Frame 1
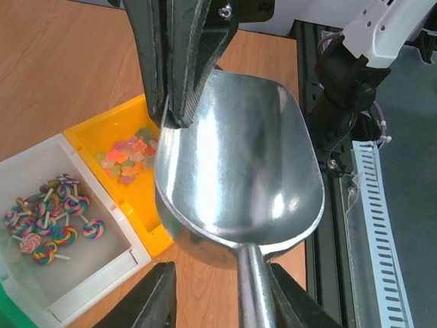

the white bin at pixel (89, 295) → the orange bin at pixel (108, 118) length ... 211 millimeters.
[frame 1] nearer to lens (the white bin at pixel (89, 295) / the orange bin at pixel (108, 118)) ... The white bin.
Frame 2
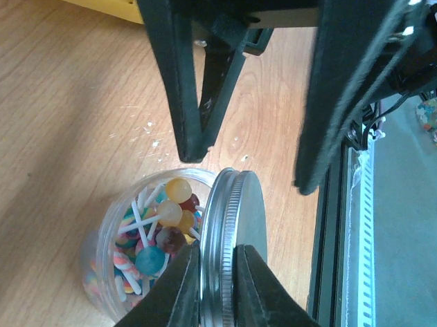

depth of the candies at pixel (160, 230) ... 133 millimeters.
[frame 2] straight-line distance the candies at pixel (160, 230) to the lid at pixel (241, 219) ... 51 millimeters.
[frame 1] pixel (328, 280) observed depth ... 375 millimeters.
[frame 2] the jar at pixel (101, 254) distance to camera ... 122 millimeters.
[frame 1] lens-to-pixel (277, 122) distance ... 148 millimeters.
